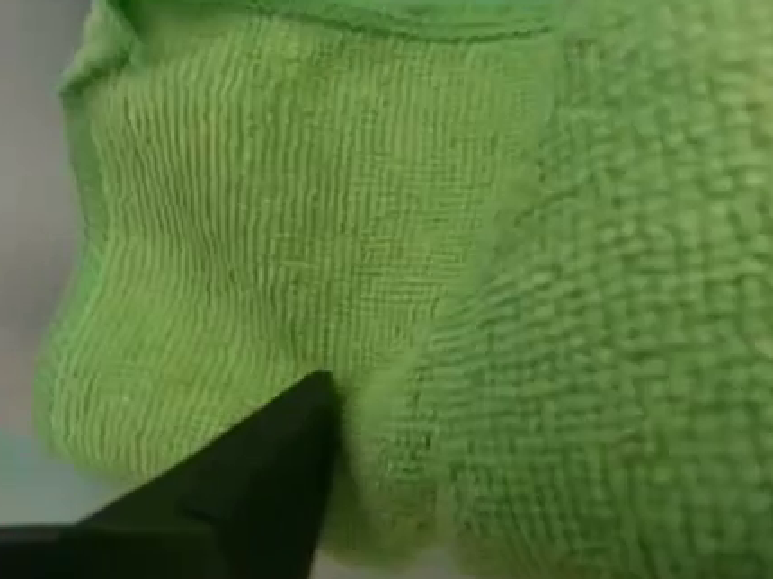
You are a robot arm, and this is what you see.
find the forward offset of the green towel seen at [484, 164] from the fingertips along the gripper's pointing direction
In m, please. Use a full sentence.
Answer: Measured along the approach axis, the fingertips are short of the green towel by 0.021 m.
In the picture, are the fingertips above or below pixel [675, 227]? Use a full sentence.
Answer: The fingertips appear below pixel [675, 227] in the picture.
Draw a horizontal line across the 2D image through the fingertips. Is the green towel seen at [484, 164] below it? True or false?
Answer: False.
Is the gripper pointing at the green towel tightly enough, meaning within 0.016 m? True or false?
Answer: false
